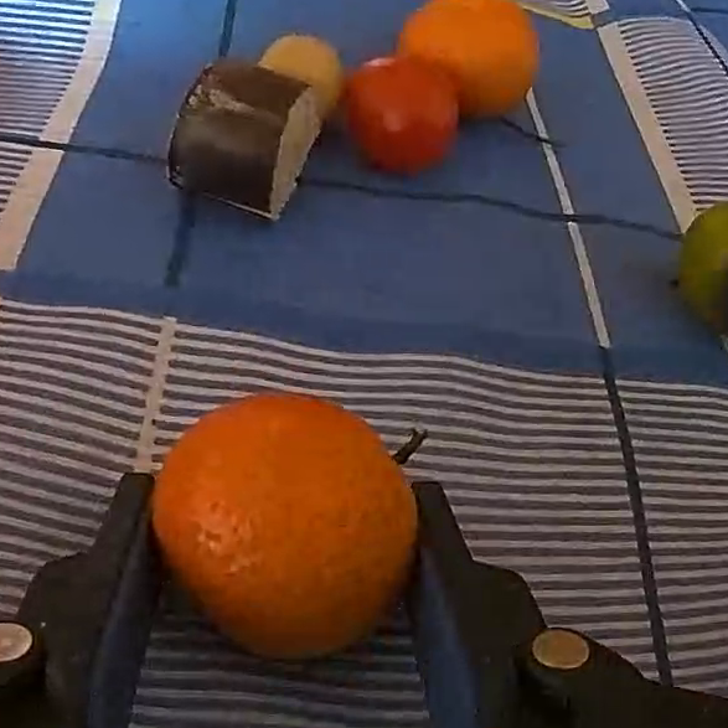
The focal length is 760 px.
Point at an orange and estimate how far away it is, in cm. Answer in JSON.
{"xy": [280, 502], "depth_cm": 9.3}
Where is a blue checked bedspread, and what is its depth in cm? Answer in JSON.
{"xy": [19, 313], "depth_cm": 14.5}
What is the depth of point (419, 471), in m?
0.132
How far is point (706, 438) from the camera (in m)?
0.142
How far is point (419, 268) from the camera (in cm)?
16.7
